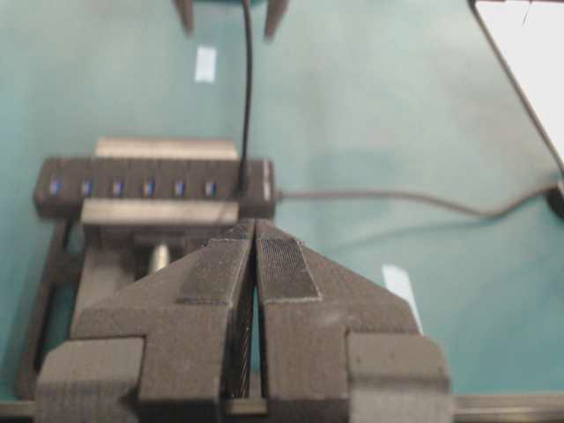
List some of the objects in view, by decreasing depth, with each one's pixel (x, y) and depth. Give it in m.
1. white tape piece: [206, 56], 0.601 m
2. white tape piece: [397, 279], 0.419 m

